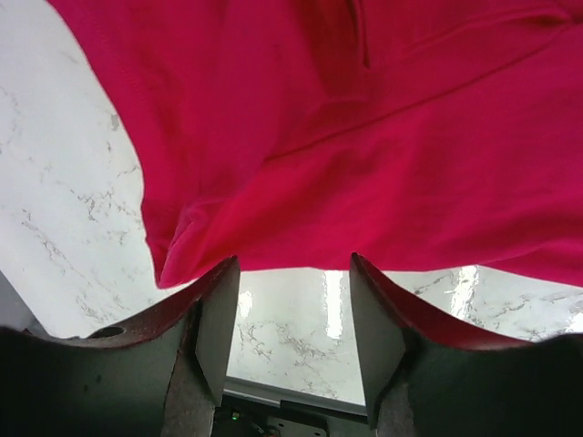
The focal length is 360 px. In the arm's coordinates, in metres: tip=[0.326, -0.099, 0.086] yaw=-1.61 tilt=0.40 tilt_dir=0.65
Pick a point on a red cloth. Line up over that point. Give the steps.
Red cloth: pixel (405, 132)
Spot straight below the gripper: (324, 192)
Error right in the image ~ 0.040 m
Error up in the image ~ 0.038 m
Image right, in the arm's axes = (cos(yaw), sin(yaw)) = (cos(-1.61), sin(-1.61)) = (-0.039, -0.999)
Image up, in the arm's axes = (-sin(yaw), cos(yaw)) = (0.999, -0.039)
Move = error right * image right + error up * image up = 0.040 * (-0.039, -0.999) + 0.038 * (0.999, -0.039) = (0.036, -0.041) m
Goal = tip + move = (0.326, -0.099) + (0.036, -0.041) = (0.362, -0.140) m
Length of the move = sqrt(0.036**2 + (-0.041)**2) = 0.055 m
Lined up already (within 0.02 m)? 0.055 >= 0.02, so no
